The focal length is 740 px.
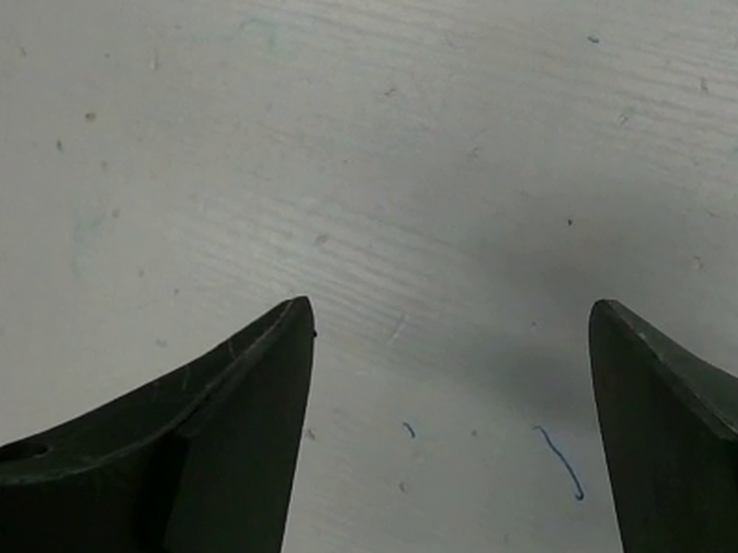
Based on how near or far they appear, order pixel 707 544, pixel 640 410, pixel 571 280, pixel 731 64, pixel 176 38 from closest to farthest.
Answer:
pixel 707 544
pixel 640 410
pixel 731 64
pixel 571 280
pixel 176 38

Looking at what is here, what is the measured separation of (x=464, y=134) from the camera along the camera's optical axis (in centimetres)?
19.9

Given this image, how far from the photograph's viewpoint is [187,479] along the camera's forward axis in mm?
85

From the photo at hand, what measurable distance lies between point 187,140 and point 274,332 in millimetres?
125

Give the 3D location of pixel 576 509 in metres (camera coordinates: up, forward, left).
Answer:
(-0.065, 0.203, -0.058)

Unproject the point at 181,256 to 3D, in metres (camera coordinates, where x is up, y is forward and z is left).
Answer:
(0.007, 0.237, 0.058)

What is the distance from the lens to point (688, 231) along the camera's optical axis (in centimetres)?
18.1

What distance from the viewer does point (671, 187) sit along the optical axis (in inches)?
7.14

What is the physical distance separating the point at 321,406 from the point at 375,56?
0.105m

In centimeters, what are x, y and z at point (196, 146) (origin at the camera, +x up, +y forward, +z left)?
(4.0, 23.0, 5.2)

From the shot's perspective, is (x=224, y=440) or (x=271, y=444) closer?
(x=224, y=440)

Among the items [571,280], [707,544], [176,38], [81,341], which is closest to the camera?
[707,544]

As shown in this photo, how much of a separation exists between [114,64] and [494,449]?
166 millimetres

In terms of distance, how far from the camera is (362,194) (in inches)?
8.37

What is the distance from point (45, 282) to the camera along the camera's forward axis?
0.258 metres

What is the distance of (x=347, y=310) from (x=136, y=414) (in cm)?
13.0

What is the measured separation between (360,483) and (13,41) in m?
0.181

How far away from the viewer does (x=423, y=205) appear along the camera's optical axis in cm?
20.6

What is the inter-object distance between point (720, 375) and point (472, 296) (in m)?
0.110

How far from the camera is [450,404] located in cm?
21.2

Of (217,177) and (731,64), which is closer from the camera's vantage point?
(731,64)

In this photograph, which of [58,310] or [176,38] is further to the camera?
[58,310]

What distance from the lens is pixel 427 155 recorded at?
0.669 feet
